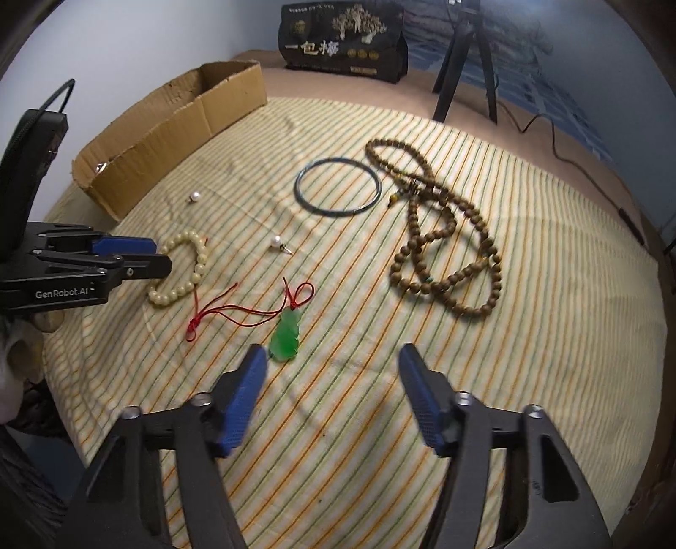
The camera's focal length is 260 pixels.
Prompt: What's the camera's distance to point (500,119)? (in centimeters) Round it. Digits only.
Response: 28

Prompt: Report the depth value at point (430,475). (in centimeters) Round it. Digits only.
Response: 10

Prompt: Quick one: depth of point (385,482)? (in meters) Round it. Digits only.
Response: 0.10

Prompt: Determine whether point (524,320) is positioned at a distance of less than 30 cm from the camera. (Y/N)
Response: Y

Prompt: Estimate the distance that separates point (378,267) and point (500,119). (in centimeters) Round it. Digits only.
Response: 35

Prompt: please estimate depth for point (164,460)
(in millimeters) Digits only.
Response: 108

